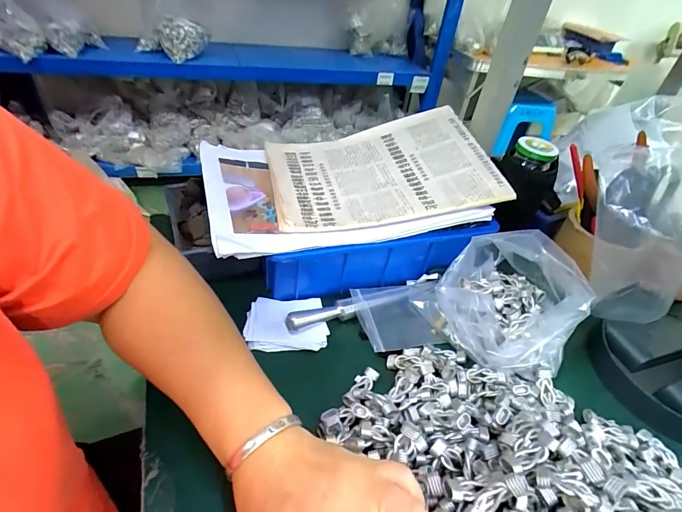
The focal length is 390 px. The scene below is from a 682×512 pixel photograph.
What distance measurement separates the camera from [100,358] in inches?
45.34

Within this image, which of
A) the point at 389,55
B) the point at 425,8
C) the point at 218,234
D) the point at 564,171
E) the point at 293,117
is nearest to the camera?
the point at 218,234

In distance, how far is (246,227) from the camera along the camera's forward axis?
1.335 ft

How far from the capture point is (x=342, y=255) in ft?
1.39

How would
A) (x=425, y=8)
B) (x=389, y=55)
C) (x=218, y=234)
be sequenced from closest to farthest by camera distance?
(x=218, y=234) → (x=425, y=8) → (x=389, y=55)

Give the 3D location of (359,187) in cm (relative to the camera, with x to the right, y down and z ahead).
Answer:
(2.4, -8.5, 47.9)

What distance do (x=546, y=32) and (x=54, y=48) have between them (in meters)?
2.13

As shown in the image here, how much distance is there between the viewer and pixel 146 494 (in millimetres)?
290

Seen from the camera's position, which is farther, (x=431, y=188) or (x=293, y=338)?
(x=431, y=188)

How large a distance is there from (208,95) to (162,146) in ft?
2.11

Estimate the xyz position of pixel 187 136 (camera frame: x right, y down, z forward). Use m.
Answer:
(-0.910, -0.711, 2.285)

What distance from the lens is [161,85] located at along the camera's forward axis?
2450 mm

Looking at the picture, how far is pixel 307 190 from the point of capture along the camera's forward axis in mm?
477

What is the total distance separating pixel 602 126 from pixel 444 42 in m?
1.10

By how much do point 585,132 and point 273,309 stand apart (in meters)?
0.49

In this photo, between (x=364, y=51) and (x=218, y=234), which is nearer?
(x=218, y=234)

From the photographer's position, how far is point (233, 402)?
265mm

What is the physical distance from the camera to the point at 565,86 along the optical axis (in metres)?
1.94

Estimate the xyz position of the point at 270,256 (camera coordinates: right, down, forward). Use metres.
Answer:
(-0.071, 0.000, 0.386)

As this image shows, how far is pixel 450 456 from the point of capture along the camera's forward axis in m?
0.30

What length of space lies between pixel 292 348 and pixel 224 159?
0.27m

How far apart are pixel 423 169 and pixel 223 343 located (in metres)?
0.33
